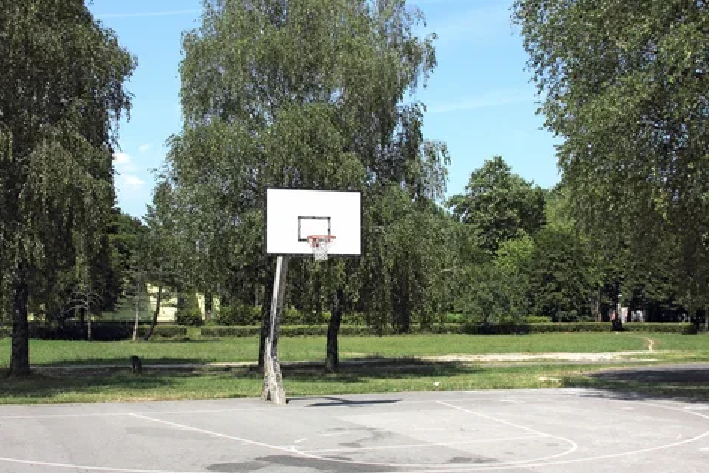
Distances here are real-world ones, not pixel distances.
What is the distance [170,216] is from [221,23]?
713 centimetres

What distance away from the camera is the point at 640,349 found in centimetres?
4922

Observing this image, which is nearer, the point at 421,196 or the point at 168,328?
the point at 421,196

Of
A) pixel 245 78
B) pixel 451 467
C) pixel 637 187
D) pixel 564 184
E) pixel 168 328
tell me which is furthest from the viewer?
pixel 168 328

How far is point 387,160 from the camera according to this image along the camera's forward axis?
29184mm

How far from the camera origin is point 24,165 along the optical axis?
75.5 feet

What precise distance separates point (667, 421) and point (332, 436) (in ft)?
22.4

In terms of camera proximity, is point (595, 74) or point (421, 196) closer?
point (595, 74)

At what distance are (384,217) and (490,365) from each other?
11777mm

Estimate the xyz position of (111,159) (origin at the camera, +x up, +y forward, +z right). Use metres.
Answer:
(2.49, 26.55, -7.85)

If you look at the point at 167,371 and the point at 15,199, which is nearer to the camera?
the point at 15,199

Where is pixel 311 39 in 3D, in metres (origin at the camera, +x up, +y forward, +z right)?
(6.68, 27.89, -1.47)

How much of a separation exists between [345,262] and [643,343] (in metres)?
35.5

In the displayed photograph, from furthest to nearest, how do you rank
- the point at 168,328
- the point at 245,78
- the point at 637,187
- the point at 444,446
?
1. the point at 168,328
2. the point at 245,78
3. the point at 637,187
4. the point at 444,446

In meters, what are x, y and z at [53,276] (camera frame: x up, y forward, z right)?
(-1.26, 25.92, -9.52)

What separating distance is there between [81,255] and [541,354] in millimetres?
27260

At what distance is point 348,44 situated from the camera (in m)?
27.3

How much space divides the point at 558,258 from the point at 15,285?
196ft

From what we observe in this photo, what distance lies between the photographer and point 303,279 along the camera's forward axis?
2579 cm

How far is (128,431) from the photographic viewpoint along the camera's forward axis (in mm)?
14261

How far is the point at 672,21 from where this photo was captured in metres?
18.3

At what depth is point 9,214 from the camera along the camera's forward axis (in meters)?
22.9

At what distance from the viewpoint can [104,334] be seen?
208ft
